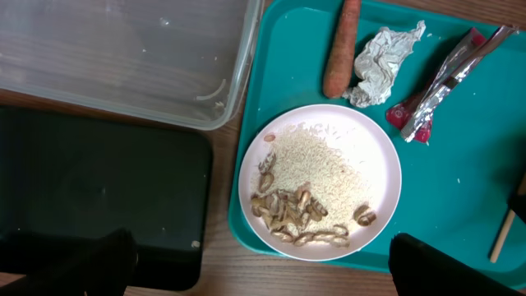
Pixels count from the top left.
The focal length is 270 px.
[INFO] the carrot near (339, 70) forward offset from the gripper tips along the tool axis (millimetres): 211
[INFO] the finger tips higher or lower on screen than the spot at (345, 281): higher
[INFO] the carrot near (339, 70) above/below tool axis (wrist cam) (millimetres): up by 24
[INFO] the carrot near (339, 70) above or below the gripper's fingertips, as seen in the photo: above
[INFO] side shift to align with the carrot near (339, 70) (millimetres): right by 78
